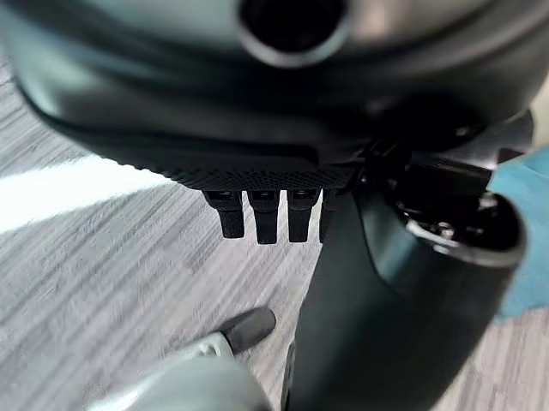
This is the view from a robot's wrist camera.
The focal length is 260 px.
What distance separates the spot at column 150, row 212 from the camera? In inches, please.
22.0
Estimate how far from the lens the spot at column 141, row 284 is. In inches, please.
20.7
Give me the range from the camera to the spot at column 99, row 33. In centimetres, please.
4.4
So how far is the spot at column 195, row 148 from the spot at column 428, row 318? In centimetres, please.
6.5
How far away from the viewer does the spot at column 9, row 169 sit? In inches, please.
20.5
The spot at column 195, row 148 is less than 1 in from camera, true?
No.
